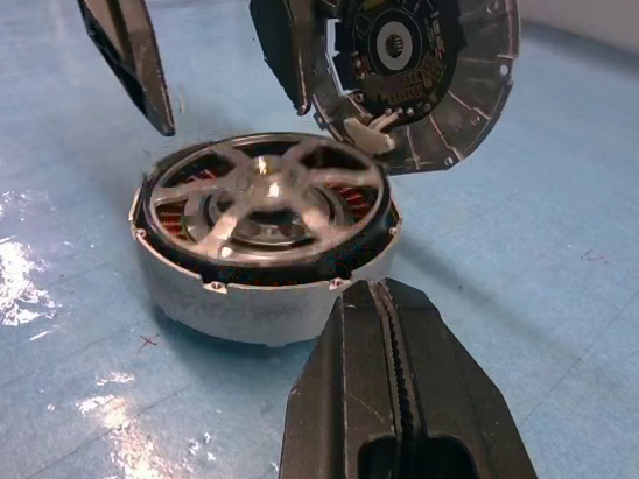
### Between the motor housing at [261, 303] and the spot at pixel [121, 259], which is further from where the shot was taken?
the spot at pixel [121, 259]

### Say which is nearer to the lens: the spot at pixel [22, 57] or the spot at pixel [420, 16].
the spot at pixel [420, 16]

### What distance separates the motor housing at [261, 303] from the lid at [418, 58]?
approx. 10.0 cm

